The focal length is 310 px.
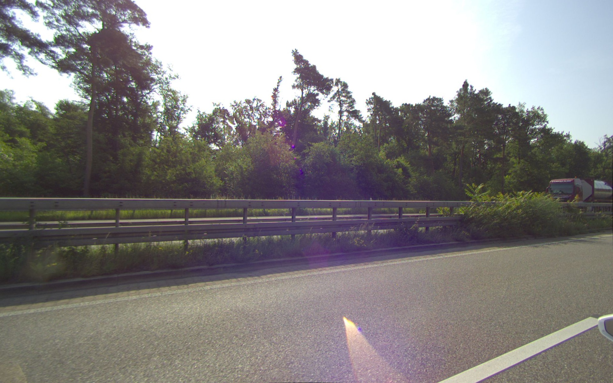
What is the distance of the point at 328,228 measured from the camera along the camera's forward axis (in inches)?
334

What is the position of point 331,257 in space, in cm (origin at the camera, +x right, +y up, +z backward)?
(54, -144, -743)

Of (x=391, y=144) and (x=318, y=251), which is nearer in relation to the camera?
(x=318, y=251)

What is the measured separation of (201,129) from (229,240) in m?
61.7

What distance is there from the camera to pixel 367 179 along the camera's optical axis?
41.2 m

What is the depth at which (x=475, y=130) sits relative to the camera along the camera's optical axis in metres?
53.0

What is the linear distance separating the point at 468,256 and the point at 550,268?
1.72 metres

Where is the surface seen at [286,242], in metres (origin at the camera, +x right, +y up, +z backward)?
(-0.53, -1.12, -7.51)

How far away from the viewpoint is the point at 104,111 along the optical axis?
37.9 m

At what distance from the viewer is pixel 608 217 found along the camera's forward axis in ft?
54.6

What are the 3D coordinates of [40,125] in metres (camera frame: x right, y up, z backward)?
(-38.43, 9.40, -44.96)

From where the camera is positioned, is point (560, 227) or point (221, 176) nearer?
point (560, 227)

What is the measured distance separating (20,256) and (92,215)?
13711 millimetres

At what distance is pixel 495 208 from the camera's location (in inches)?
473

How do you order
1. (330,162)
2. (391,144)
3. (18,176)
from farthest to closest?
(391,144)
(330,162)
(18,176)

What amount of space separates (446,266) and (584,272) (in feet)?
9.05

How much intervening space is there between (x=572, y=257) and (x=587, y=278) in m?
2.39

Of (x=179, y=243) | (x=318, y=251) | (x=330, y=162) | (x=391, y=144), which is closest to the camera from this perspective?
(x=179, y=243)

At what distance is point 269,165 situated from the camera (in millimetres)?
34674

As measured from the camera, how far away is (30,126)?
143ft

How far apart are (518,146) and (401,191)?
3323cm

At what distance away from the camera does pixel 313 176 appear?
36709 millimetres

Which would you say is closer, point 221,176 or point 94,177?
point 94,177
